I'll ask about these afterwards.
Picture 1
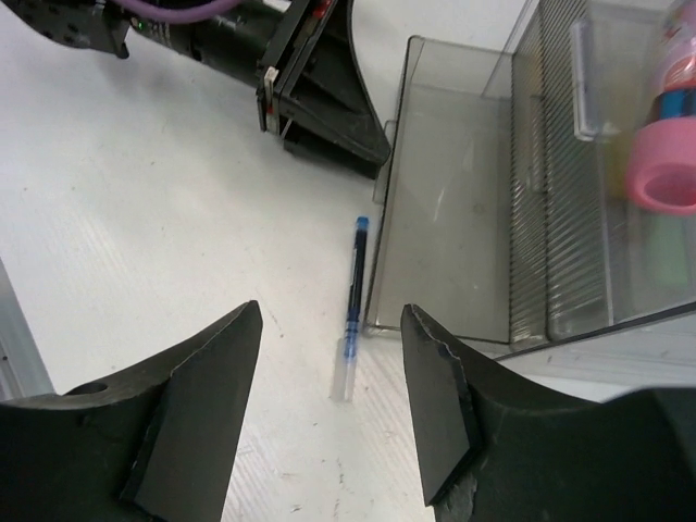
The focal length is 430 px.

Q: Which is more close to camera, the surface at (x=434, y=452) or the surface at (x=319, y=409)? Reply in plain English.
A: Between the surface at (x=434, y=452) and the surface at (x=319, y=409), the lens is nearest to the surface at (x=434, y=452).
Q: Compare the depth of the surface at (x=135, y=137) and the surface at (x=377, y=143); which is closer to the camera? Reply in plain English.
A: The nearer to the camera, of the surface at (x=135, y=137) and the surface at (x=377, y=143), is the surface at (x=377, y=143).
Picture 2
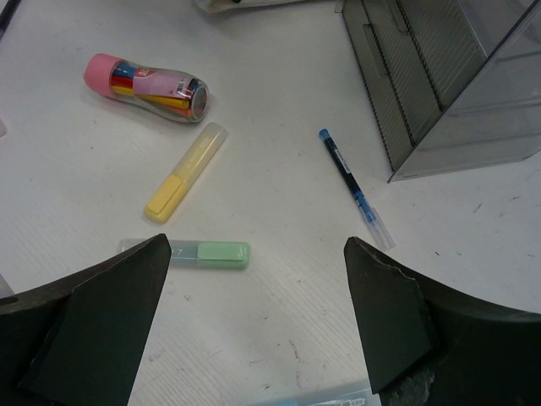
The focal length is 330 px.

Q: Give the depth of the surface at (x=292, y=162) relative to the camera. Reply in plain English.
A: The camera sees the surface at (x=292, y=162) at a depth of 0.344 m.
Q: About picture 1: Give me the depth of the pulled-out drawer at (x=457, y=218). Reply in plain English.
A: The camera is separated from the pulled-out drawer at (x=457, y=218) by 0.350 m.
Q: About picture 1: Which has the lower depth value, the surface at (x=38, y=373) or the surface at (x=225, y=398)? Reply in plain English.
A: When the surface at (x=38, y=373) and the surface at (x=225, y=398) are compared by distance to the camera, the closer is the surface at (x=225, y=398).
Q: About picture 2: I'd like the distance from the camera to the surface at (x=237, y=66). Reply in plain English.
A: From the lens, the surface at (x=237, y=66) is about 0.390 m away.
